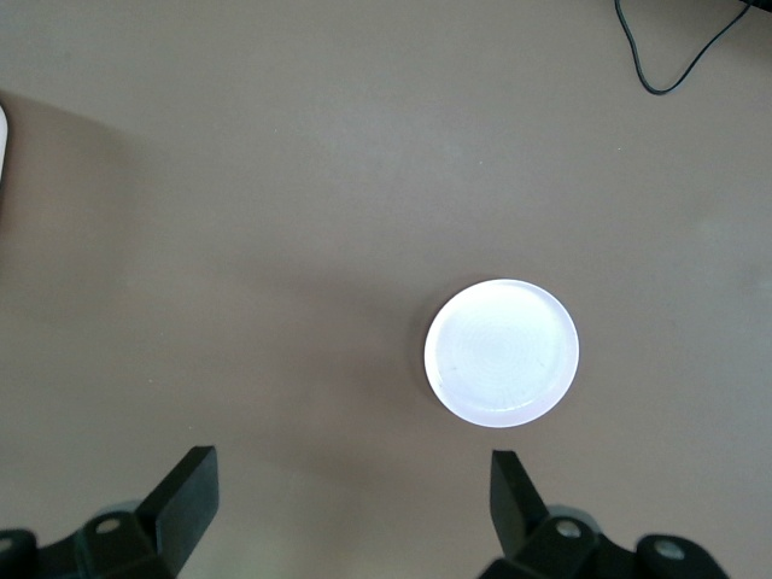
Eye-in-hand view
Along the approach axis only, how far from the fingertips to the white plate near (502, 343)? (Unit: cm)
39.7 cm
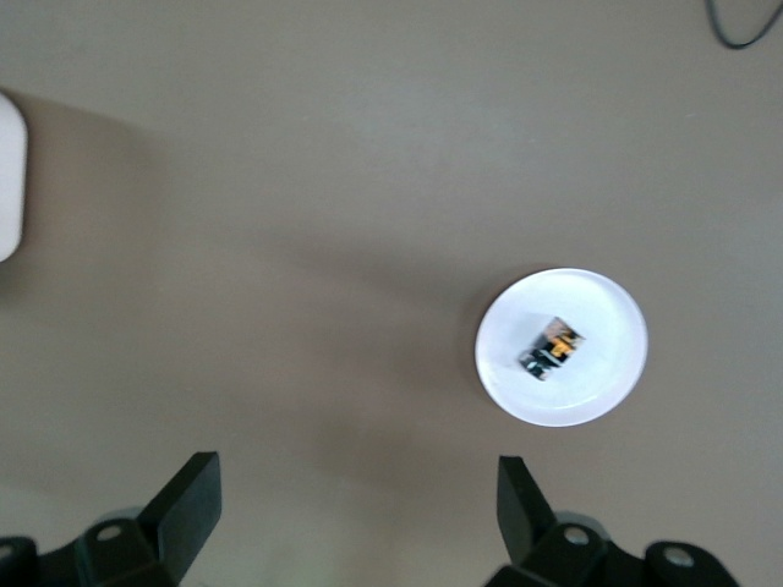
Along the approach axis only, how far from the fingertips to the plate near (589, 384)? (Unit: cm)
36.8 cm
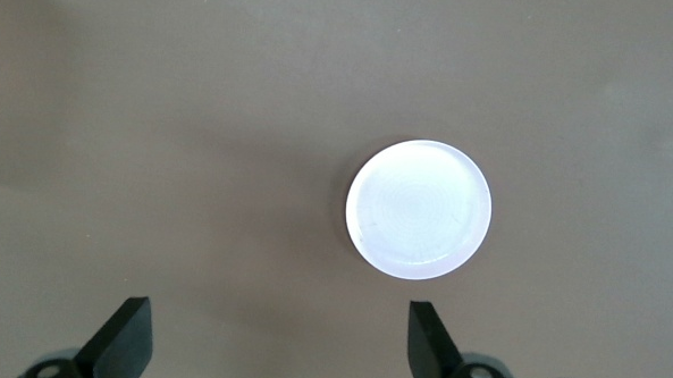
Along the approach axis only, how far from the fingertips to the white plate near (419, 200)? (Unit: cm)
39.7 cm
